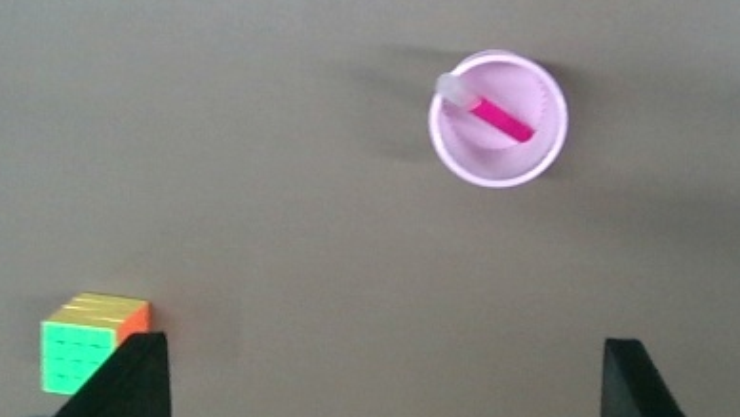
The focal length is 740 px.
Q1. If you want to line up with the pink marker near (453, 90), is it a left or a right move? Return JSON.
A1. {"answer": "right"}

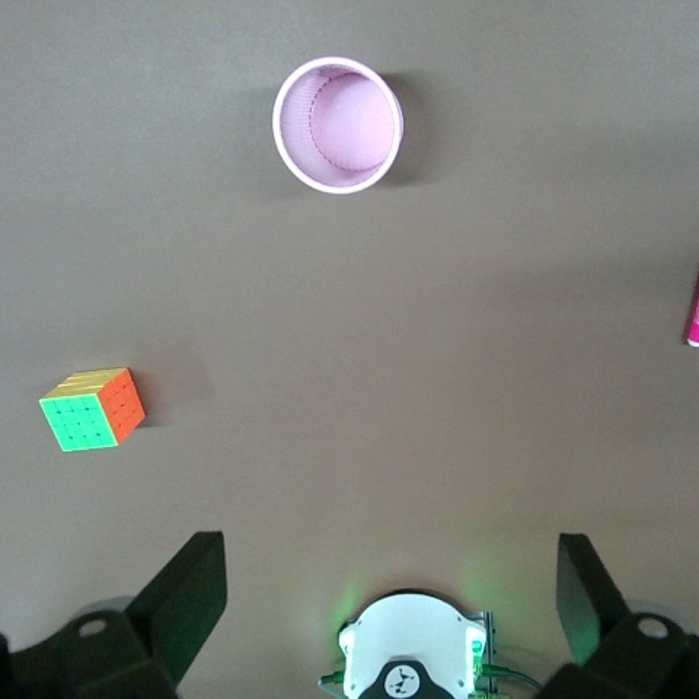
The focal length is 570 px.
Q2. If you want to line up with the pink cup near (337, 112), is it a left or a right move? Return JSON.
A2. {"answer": "left"}

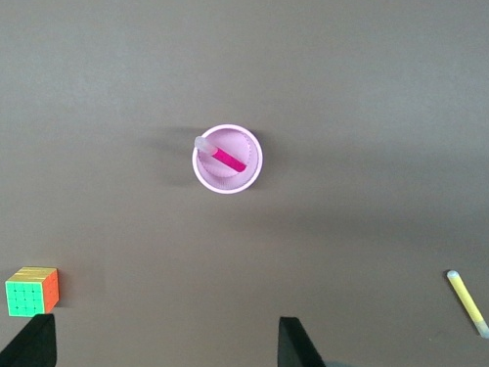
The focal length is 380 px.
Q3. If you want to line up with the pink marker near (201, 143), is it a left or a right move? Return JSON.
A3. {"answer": "right"}

